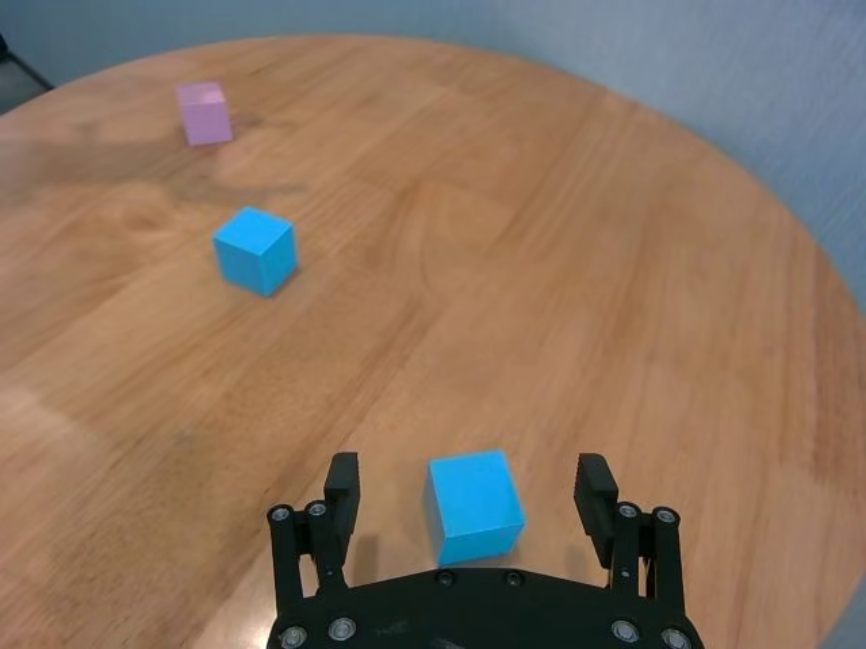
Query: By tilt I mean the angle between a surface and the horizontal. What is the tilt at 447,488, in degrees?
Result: 1°
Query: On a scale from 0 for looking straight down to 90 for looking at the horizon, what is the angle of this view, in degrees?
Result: 42°
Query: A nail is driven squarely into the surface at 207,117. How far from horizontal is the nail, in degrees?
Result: 1°
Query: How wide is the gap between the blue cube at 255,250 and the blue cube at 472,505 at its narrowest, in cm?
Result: 13.6 centimeters
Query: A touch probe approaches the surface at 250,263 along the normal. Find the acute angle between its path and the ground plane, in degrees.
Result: 1°
